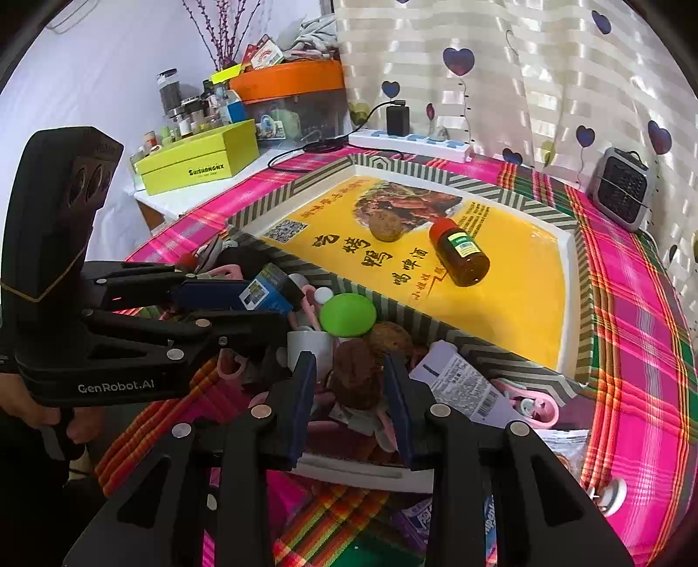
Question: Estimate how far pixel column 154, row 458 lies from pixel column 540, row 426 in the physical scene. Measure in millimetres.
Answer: Looks like 169 millimeters.

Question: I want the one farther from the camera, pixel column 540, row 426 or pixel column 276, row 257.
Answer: It's pixel column 276, row 257.

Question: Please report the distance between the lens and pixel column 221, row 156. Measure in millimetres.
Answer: 429 millimeters, roughly.

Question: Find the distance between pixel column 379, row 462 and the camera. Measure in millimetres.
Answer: Approximately 112 millimeters.

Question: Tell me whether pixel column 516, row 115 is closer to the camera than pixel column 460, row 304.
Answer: no

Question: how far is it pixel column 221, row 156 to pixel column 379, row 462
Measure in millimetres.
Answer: That's roughly 535 millimeters.

